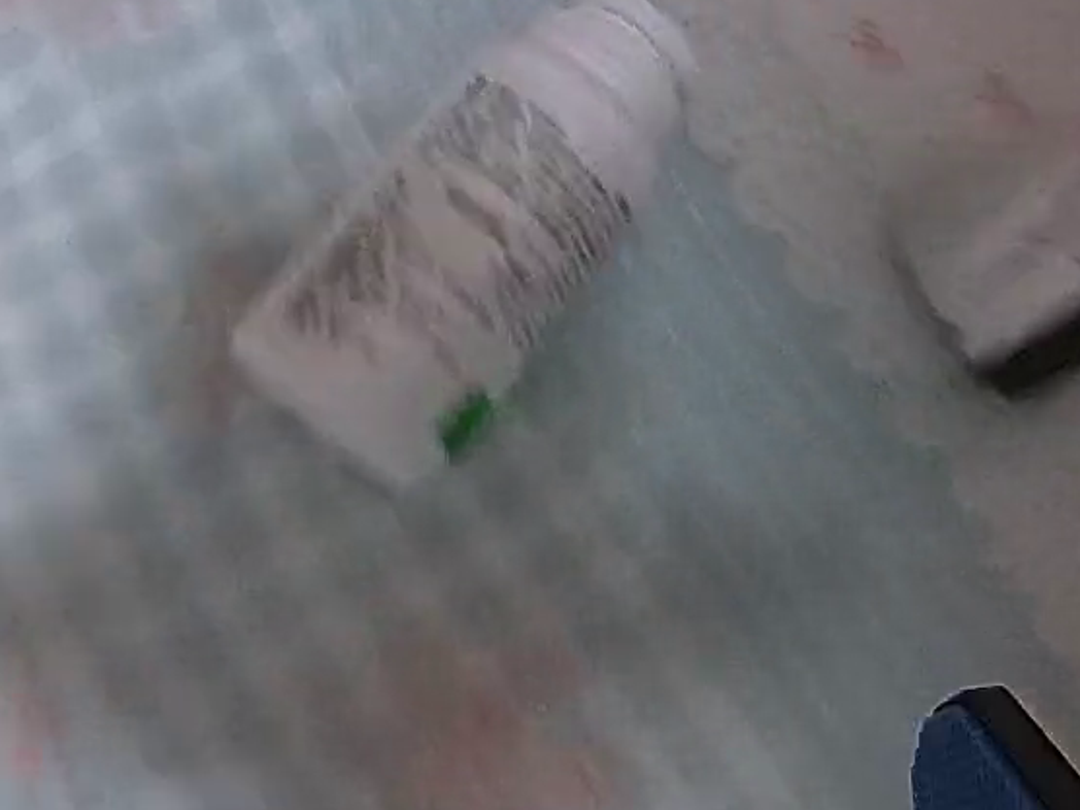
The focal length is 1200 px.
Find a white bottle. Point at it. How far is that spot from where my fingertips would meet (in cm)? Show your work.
Where the fingertips would meet: pixel (407, 700), depth ~ 13.1 cm
White bottle: pixel (410, 315), depth ~ 22.8 cm
Ahead = object depth - fingertip depth = 22.8 - 13.1 = 9.7 cm
Right of the fingertips ~ 0.0 cm
Down from the fingertips ~ -4.9 cm
Distance = sqrt(ahead**2 + right**2 + down**2) = sqrt(9.7**2 + 0.0**2 + (-4.9)**2) = 10.9 cm
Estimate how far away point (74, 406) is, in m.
0.271
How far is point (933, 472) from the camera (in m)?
0.263
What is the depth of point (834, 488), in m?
0.262
